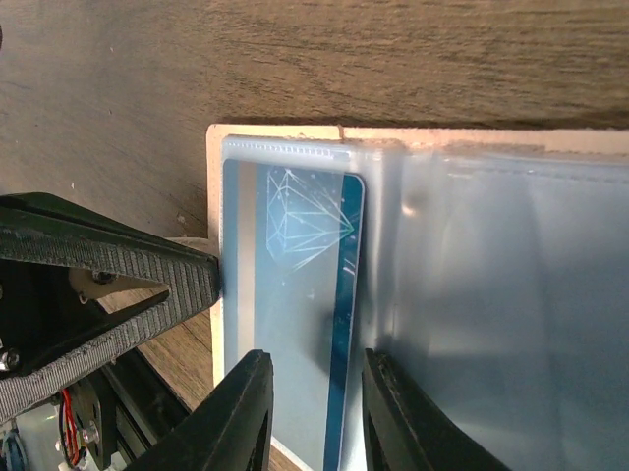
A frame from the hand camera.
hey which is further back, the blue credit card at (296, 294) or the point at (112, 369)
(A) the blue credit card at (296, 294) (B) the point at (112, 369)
(B) the point at (112, 369)
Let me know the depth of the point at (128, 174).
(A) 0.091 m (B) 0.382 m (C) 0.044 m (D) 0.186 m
(D) 0.186 m
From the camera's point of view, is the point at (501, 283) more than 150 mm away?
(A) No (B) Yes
(A) No
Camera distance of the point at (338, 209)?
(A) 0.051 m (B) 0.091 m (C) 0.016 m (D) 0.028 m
(B) 0.091 m
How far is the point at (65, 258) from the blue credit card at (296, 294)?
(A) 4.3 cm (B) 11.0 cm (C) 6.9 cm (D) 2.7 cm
(C) 6.9 cm
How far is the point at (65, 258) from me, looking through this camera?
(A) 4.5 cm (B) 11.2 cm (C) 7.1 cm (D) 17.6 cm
(B) 11.2 cm
